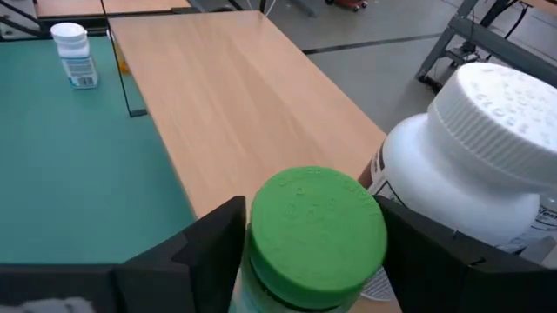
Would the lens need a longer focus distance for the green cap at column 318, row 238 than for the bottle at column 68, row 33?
no
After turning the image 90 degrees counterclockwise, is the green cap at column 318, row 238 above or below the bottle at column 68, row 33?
above
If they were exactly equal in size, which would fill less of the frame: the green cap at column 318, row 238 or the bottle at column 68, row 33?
the bottle
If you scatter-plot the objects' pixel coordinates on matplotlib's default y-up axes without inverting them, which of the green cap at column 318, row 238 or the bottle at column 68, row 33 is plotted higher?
the green cap
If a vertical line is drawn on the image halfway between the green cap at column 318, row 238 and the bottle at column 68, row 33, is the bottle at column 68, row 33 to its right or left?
left
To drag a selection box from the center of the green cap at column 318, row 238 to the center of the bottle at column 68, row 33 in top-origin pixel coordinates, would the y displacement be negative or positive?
negative
